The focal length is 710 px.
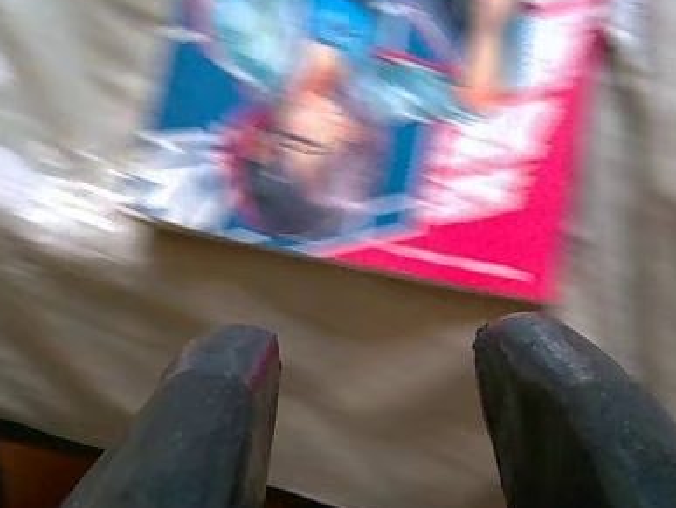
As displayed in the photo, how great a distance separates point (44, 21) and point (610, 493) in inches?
9.95

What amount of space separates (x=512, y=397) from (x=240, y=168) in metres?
0.17

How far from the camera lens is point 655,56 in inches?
8.57

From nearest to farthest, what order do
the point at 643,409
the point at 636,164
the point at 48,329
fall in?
1. the point at 643,409
2. the point at 636,164
3. the point at 48,329

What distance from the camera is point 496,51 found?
24.0 centimetres

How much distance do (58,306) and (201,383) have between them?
0.20 meters

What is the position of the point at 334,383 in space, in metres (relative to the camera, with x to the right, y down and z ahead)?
(-0.002, 0.048, 0.254)

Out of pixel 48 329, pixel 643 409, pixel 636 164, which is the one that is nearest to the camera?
pixel 643 409

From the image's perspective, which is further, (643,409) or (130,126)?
(130,126)

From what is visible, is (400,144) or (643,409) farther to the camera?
(400,144)

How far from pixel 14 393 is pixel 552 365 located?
250 millimetres

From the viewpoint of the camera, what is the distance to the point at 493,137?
0.23 meters

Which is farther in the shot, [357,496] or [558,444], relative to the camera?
[357,496]

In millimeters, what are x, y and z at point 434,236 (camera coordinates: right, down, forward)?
(31, -5, 233)

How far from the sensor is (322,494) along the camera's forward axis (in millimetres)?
255

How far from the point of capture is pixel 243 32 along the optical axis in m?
0.24

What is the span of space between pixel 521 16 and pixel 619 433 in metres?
0.20

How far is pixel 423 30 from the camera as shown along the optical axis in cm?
24.2

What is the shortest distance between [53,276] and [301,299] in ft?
0.29

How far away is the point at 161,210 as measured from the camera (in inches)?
9.30

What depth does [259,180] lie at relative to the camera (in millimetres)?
236

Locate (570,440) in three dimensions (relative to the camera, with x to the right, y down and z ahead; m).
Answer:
(0.023, 0.019, 0.068)

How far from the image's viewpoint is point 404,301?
24.1 cm
